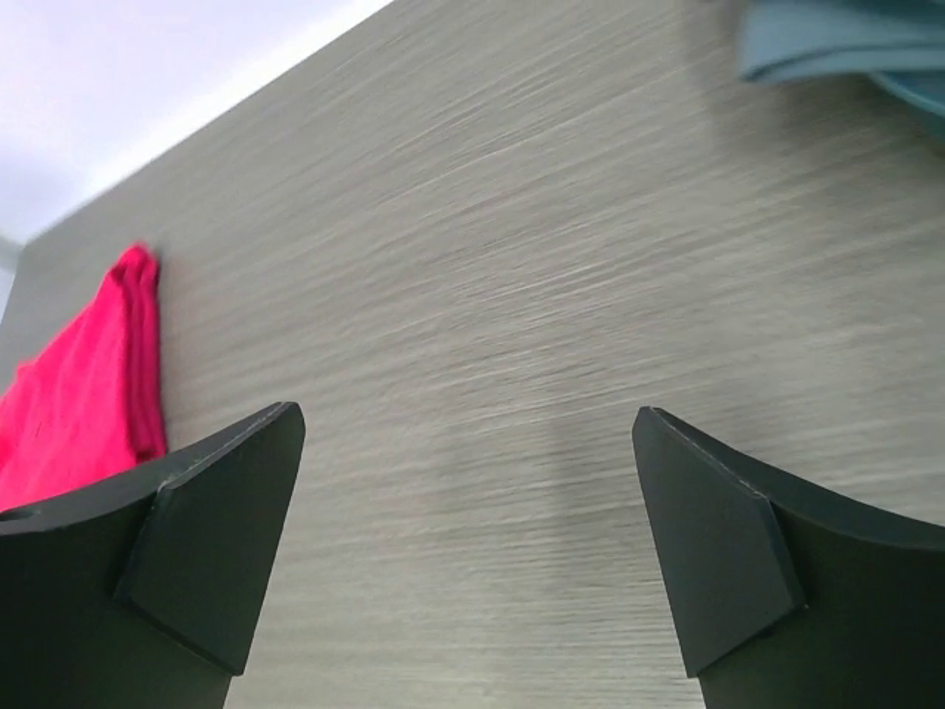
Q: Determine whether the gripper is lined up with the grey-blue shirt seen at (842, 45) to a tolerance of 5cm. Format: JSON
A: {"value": false}
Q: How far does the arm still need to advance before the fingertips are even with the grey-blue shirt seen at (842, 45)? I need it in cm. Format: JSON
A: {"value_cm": 9.6}
